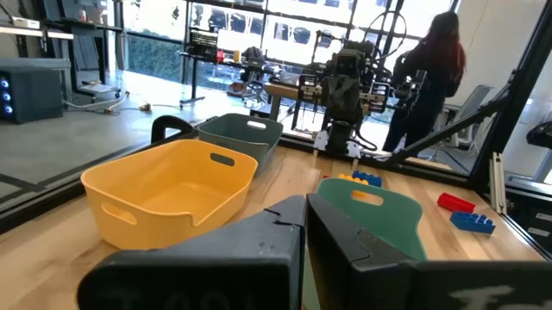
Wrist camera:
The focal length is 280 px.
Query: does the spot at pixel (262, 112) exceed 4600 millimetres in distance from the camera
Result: no
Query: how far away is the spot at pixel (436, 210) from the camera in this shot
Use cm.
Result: 55.8 centimetres
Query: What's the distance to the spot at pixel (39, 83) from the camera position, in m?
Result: 2.453 metres
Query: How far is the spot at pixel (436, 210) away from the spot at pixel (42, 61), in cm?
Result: 338.1 centimetres
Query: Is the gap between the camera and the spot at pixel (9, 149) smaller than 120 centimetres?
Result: no
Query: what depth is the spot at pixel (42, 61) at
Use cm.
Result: 257.5 centimetres
